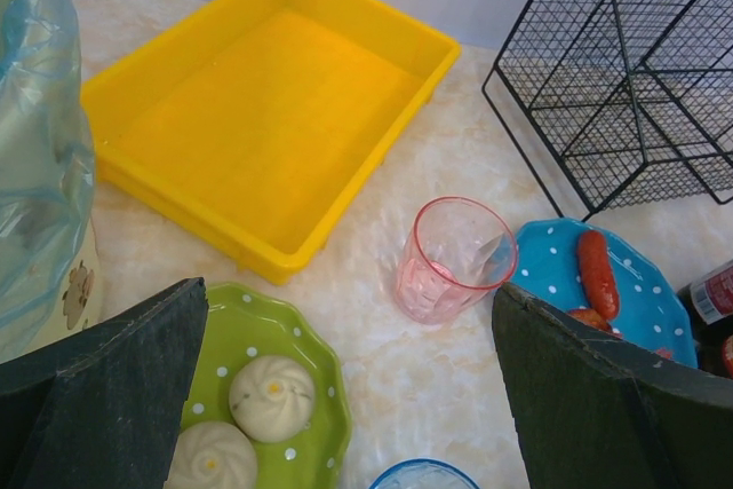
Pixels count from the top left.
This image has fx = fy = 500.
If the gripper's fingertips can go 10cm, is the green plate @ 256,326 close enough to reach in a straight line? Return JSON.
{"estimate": false}
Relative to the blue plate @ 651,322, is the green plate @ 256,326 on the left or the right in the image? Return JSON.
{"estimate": "left"}
